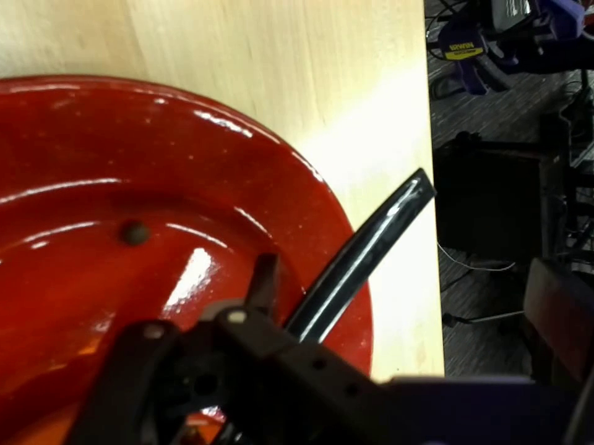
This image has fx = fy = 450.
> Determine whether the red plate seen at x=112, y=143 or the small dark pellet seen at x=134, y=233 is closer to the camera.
red plate
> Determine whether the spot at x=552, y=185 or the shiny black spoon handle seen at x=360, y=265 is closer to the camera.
shiny black spoon handle seen at x=360, y=265
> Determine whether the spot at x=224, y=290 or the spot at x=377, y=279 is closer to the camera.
spot at x=224, y=290
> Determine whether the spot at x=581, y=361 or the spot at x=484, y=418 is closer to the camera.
spot at x=484, y=418
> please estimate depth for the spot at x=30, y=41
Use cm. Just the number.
14.8
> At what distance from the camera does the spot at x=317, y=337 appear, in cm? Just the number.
15.4
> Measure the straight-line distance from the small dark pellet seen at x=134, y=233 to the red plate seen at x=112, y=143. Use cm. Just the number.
3.8
